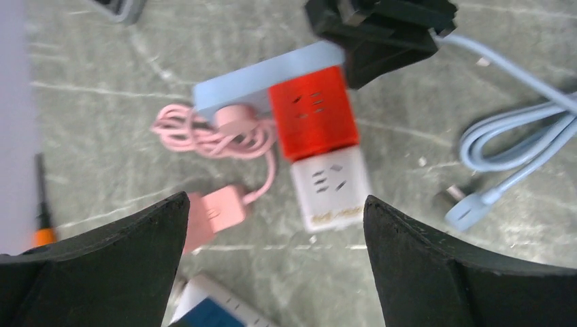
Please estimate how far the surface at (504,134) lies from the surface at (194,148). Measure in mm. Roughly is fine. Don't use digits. Three hundred twelve millimetres.
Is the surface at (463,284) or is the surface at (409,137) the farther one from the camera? The surface at (409,137).
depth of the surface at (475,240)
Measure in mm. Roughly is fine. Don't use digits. Two hundred seventy-nine millimetres.
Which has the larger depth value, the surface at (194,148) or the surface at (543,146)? The surface at (194,148).
